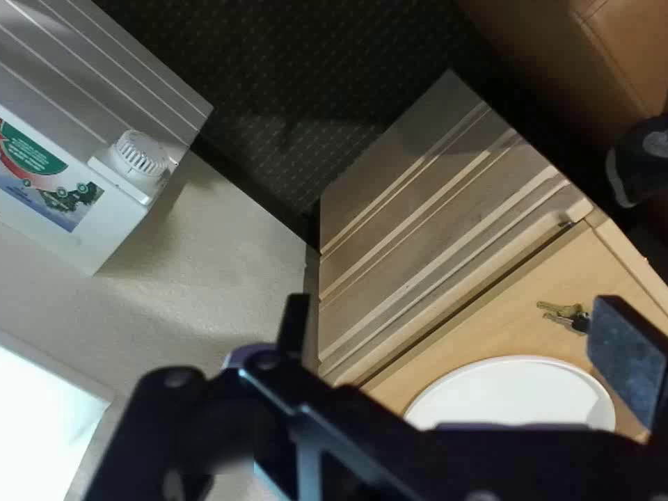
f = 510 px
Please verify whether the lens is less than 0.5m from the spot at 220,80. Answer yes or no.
no

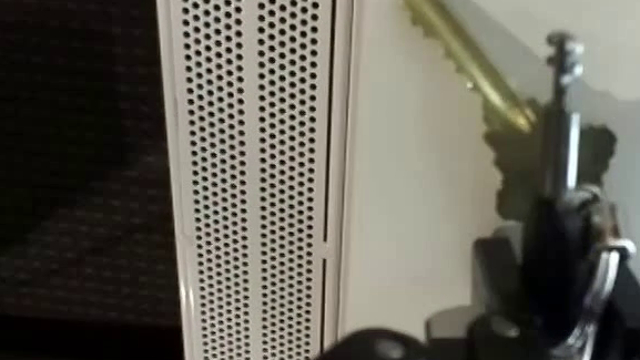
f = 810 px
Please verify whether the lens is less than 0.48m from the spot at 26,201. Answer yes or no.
no

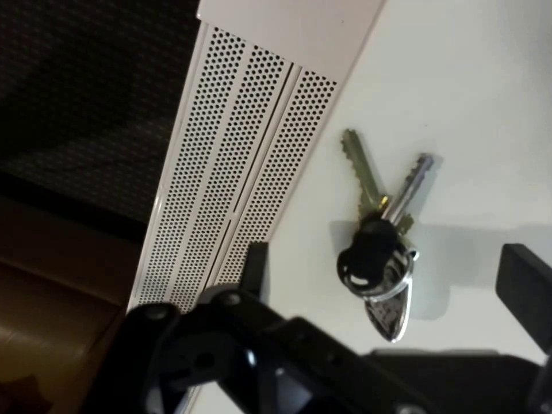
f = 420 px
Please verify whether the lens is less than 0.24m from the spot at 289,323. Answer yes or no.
yes

